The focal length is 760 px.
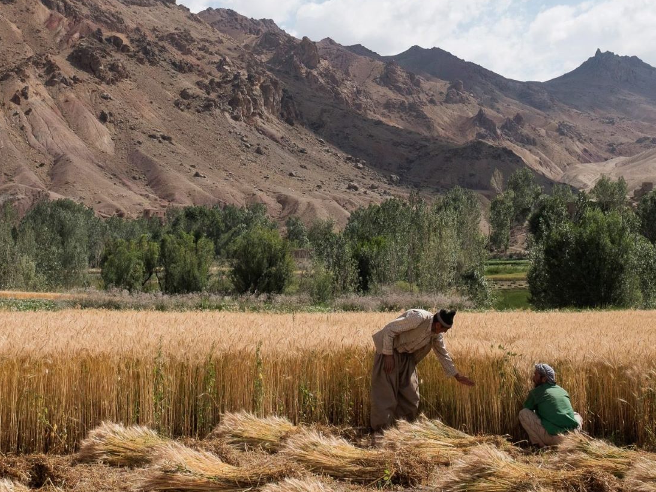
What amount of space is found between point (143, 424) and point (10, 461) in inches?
90.4

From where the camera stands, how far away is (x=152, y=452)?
873 centimetres

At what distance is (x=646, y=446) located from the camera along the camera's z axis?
10.6 meters

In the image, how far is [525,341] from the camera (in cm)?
1316

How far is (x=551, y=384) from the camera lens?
34.0 ft

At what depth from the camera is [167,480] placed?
26.3 feet

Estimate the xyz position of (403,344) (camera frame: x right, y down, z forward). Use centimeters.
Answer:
(103, 136, 1063)

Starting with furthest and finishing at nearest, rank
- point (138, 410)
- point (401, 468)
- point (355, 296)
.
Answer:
point (355, 296)
point (138, 410)
point (401, 468)

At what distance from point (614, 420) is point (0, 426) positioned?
331 inches

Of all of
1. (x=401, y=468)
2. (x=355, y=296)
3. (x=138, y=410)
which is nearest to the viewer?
(x=401, y=468)

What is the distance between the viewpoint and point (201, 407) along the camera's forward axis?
1090 centimetres

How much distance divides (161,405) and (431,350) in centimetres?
392

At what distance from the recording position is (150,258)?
6073cm

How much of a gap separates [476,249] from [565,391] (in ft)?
195

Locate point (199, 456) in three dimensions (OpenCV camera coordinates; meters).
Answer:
(-1.43, 2.35, 8.42)

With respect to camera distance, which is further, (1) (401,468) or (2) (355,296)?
(2) (355,296)

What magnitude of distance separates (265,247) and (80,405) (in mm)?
42048

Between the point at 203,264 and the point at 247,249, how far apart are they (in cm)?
554

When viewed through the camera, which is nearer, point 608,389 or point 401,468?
point 401,468

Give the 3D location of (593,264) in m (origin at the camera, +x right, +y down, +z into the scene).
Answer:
(16.11, 1.15, 47.76)

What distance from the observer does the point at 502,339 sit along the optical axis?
13.6 metres

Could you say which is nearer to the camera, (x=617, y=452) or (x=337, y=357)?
(x=617, y=452)

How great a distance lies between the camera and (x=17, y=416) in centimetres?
964
